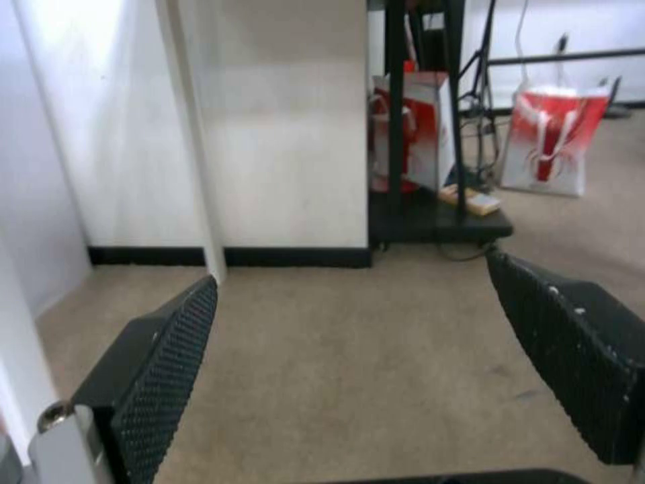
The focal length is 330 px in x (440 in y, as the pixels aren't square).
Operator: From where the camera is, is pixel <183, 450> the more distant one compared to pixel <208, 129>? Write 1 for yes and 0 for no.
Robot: 0
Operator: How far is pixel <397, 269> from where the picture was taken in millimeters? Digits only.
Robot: 930
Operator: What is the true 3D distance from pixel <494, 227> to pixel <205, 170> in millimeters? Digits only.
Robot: 805
